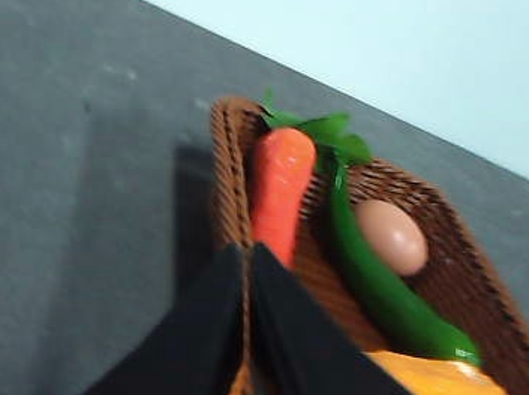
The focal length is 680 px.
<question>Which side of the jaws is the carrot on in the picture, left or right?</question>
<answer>right</answer>
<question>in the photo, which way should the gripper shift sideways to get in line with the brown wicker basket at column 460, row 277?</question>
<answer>right</answer>
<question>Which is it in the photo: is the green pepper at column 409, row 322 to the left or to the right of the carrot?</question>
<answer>right</answer>
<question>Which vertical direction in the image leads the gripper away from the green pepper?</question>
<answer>up</answer>
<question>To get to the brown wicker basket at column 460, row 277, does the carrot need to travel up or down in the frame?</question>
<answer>down</answer>
